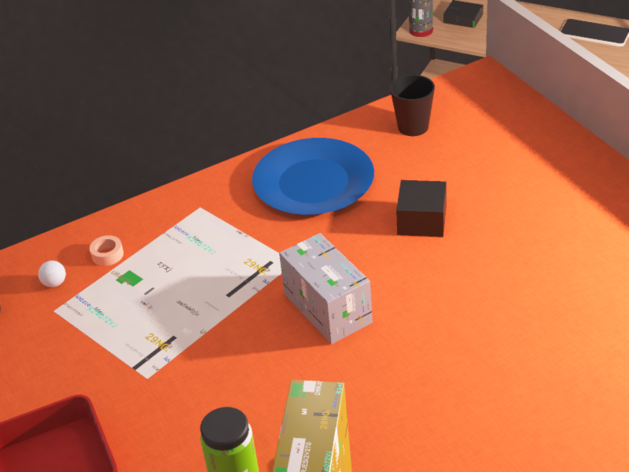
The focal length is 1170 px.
Prompt: which one closer to camera, the plate at x=313, y=175 or the jar at x=228, y=441?
A. the jar B. the plate
Response: A

Prompt: Find the depth of the point at x=366, y=223.
A. 1.1 feet B. 3.4 feet C. 5.9 feet D. 1.9 feet
Response: C

Prompt: Distance from camera to the ball at x=52, y=274: does it exceed 10 feet?
A. Yes B. No
Response: B

